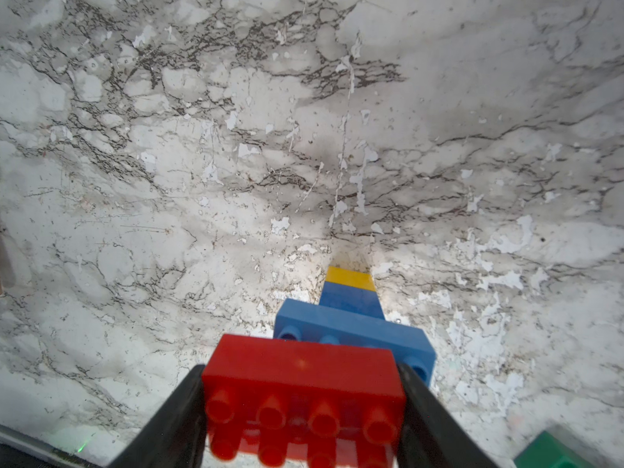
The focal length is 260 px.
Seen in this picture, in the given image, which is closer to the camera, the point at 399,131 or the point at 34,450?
the point at 399,131

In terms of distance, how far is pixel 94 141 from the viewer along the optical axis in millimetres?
220

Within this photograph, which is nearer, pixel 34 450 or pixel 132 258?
pixel 132 258

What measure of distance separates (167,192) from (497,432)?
1.004 feet

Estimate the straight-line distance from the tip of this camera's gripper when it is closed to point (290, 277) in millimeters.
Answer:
115

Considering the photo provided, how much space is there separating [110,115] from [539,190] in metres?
0.33

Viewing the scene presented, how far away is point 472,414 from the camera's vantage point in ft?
0.66

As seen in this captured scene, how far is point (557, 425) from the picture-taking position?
0.19m

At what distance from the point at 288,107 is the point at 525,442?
281 mm

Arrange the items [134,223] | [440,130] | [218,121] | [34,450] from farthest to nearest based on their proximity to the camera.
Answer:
[34,450], [134,223], [218,121], [440,130]

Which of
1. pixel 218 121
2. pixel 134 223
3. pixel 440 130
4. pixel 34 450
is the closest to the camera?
pixel 440 130

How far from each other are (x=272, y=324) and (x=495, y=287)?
6.43 inches

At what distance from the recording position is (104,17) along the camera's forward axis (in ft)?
0.67

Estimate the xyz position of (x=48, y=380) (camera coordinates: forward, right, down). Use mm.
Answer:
(265, -288, 148)

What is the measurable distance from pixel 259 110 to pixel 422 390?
190 mm

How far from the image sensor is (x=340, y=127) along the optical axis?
0.621 ft

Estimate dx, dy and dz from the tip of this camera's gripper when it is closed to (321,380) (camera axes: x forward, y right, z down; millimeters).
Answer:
(-23, 9, -13)

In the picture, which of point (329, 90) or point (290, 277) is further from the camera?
point (290, 277)

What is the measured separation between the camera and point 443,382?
0.20m

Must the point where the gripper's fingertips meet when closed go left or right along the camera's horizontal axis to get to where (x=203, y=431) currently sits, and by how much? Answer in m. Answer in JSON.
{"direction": "left", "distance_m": 0.024}

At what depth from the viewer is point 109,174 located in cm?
22.2

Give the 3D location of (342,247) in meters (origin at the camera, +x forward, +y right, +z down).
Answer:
(0.200, 0.022, 0.009)

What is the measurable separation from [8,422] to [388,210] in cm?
47.7

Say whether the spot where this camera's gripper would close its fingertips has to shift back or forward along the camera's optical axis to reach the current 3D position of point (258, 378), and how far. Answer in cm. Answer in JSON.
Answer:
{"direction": "back", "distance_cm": 2.5}

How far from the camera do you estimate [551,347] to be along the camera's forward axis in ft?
0.62

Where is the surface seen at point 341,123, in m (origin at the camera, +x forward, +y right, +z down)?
(0.189, 0.020, -0.073)

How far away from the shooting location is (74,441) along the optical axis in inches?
10.62
